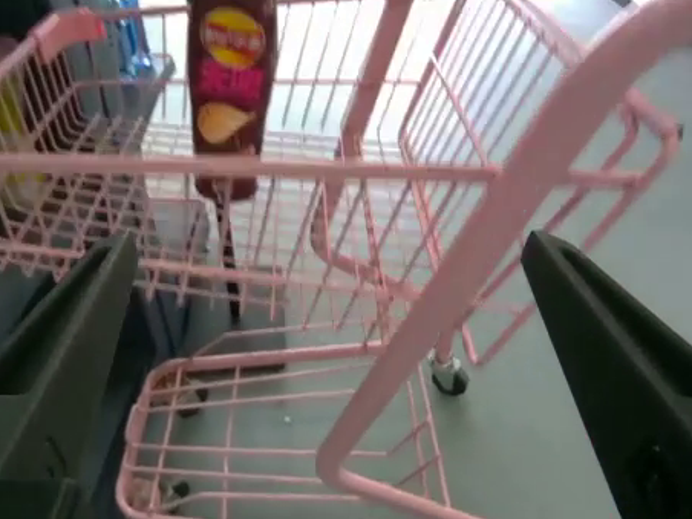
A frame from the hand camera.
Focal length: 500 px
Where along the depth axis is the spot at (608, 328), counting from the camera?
Roughly 9.5 centimetres from the viewpoint.
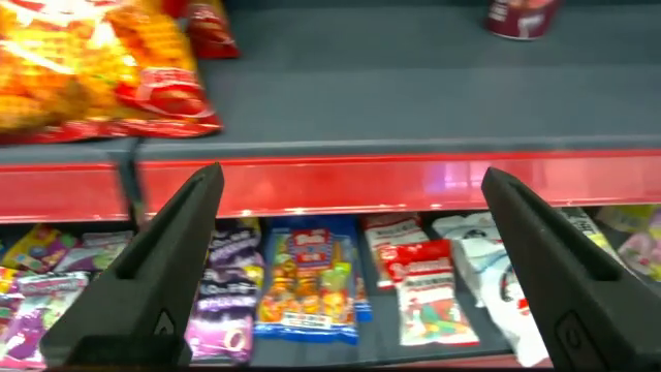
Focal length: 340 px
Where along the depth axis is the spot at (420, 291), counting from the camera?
Roughly 52.3 centimetres from the viewpoint.
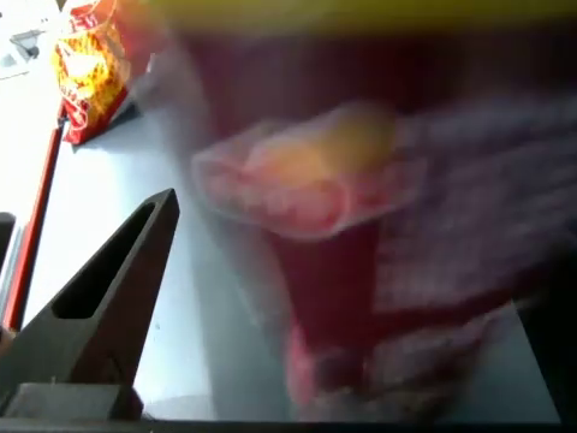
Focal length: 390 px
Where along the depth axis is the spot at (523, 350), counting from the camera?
Roughly 18.5 centimetres from the viewpoint.
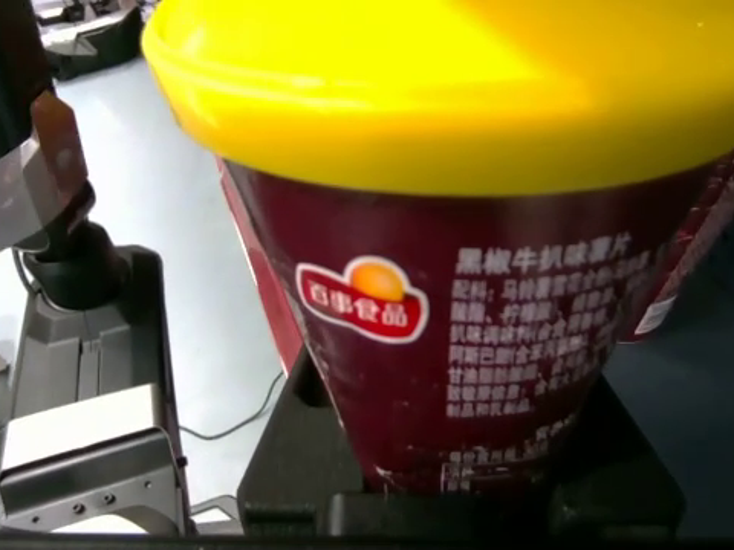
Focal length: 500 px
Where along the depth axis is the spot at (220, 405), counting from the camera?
Roughly 128.6 centimetres from the viewpoint.
